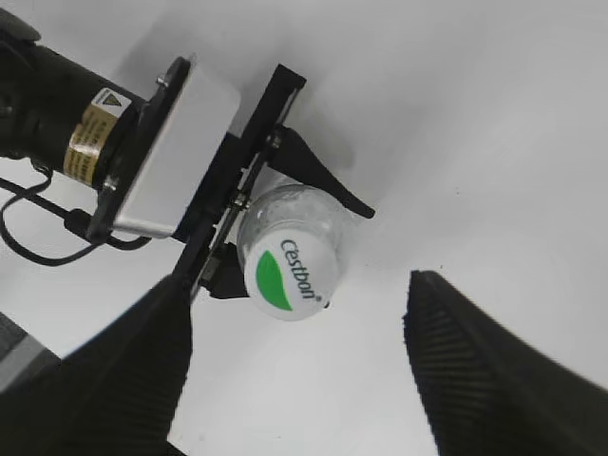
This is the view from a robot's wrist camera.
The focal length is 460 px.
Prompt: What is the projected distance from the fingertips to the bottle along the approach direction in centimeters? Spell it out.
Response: four centimetres

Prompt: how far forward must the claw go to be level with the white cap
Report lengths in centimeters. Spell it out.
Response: four centimetres

